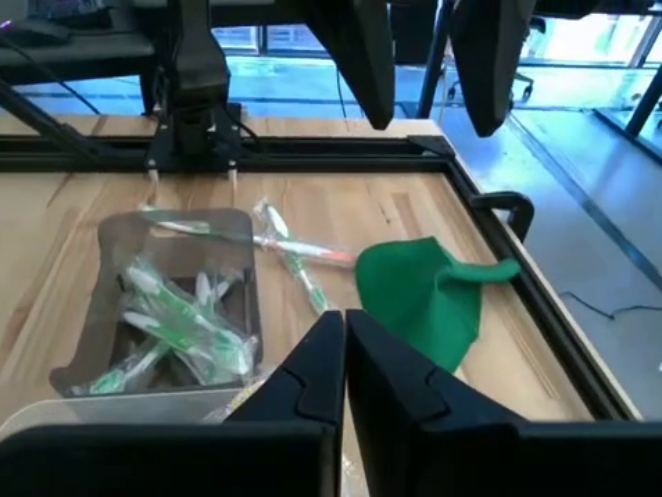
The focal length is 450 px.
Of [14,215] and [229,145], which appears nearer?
[14,215]

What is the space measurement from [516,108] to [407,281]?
3.348 meters

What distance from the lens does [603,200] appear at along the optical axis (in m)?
2.443

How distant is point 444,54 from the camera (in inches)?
101.94

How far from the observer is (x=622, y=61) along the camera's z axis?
3934 millimetres

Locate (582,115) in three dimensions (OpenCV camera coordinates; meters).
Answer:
(1.821, -0.964, 3.351)

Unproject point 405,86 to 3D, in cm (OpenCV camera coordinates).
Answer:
(55.4, -120.7, 338.7)

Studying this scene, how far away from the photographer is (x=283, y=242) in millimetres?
517

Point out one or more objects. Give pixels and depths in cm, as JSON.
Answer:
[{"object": "green tub", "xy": [421, 297], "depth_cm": 42.0}]

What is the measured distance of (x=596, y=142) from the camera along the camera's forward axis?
3009mm

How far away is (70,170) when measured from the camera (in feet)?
1.950

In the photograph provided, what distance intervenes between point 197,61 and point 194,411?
0.415 meters

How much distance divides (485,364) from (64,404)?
1.132 feet

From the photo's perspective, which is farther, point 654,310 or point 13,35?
point 654,310

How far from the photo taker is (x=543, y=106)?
11.258 feet

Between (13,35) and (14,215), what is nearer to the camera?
(14,215)

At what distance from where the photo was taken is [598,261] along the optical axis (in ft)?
6.623

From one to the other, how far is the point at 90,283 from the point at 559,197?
2.466 meters
